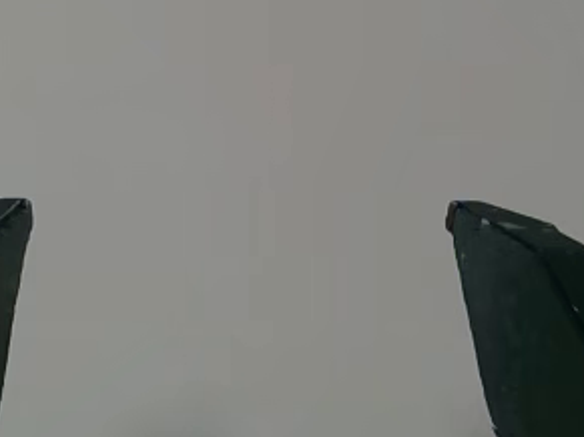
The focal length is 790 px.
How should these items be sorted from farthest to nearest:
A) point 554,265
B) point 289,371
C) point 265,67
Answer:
point 265,67
point 289,371
point 554,265

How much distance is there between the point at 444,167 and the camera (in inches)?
9.54

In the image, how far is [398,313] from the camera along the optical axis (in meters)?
0.20

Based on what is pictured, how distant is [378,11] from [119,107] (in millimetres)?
107

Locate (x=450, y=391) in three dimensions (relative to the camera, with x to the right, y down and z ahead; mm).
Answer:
(35, 39, 190)

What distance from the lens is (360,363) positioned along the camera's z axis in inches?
7.51

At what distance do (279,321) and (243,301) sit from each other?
0.01 m

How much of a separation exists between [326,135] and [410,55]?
5.5cm

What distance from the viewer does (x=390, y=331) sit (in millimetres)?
198

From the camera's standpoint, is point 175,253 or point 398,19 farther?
point 398,19

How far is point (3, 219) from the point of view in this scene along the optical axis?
11.0 centimetres

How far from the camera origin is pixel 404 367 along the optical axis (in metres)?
0.19

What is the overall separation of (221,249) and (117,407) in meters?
0.05

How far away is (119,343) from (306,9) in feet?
0.51

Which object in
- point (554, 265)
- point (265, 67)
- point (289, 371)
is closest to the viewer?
point (554, 265)

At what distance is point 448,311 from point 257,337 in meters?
0.05

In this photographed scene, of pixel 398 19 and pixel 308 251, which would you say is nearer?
pixel 308 251

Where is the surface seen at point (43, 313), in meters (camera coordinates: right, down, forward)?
(-0.063, 0.024, 0.195)

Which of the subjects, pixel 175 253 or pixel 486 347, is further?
pixel 175 253

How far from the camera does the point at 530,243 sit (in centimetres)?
11.0

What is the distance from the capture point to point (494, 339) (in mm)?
115

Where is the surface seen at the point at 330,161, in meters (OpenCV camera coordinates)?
(0.011, -0.017, 0.237)

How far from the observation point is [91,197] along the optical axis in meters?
0.22
